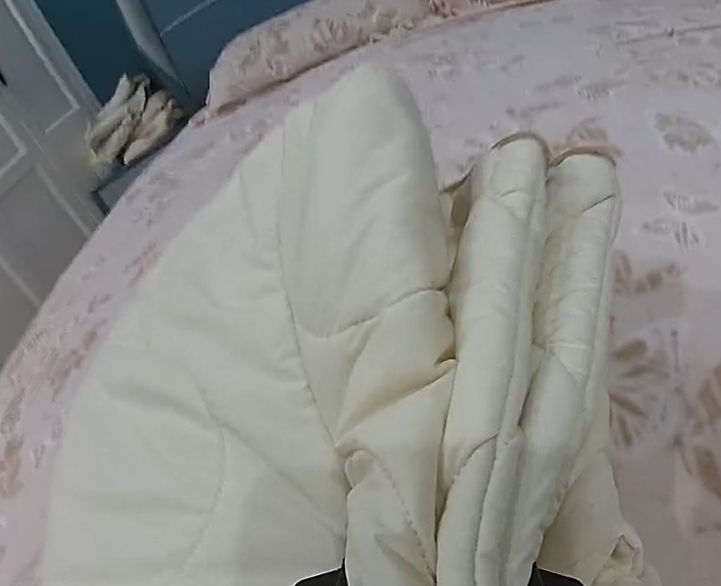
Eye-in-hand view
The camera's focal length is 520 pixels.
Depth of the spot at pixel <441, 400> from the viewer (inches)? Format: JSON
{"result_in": 3.9}
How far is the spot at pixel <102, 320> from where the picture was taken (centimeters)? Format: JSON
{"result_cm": 62.6}
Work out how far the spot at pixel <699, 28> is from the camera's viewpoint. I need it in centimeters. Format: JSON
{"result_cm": 61.0}
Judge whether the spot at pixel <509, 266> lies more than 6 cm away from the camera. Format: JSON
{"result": true}
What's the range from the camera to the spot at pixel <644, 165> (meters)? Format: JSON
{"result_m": 0.365}
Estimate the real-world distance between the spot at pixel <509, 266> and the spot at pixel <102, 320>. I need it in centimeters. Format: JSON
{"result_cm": 63.7}
